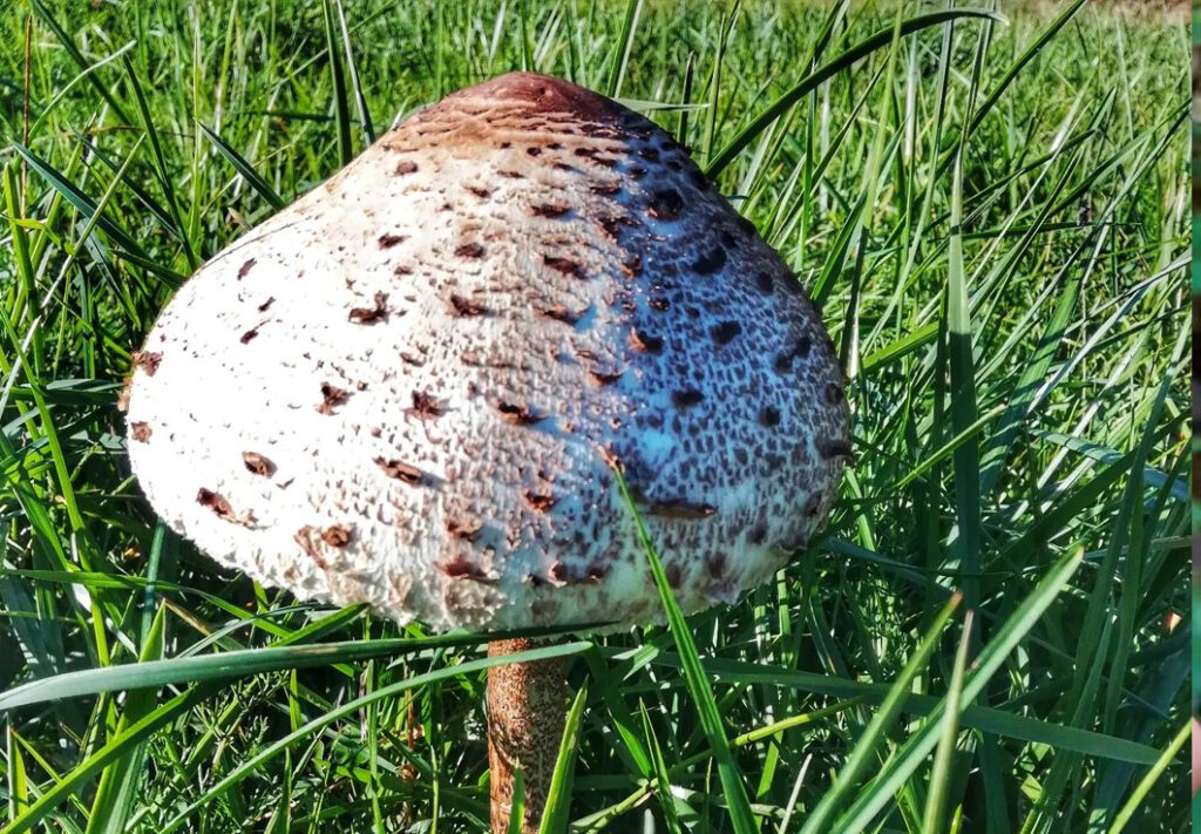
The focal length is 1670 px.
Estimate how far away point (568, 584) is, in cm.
28.4
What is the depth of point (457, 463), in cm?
28.5
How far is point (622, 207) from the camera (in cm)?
31.3
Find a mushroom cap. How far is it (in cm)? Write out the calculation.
Location: (494, 380)
Edge pixels: (134, 398), (836, 361)
Span in the image = √((836 − 134)² + (398 − 361)²) = 703 px
Actual span ≈ 12.5 cm
Depth = focal length × actual span ÷ span in the image = 1670 × 12.5 ÷ 703 = 29.7 cm
